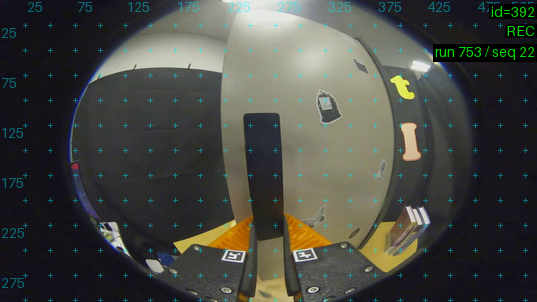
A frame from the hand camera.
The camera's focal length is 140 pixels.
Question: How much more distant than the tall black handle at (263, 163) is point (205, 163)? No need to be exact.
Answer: By about 87 centimeters.

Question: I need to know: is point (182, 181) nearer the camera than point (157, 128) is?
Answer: No.

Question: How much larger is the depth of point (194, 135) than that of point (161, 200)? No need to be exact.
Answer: Point (194, 135) is 22 centimeters farther back.

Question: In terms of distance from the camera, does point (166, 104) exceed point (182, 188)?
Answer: No.

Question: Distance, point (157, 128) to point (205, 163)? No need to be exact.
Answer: My estimate is 50 centimeters.

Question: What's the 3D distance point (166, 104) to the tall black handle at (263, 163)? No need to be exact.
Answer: The distance is about 96 centimeters.

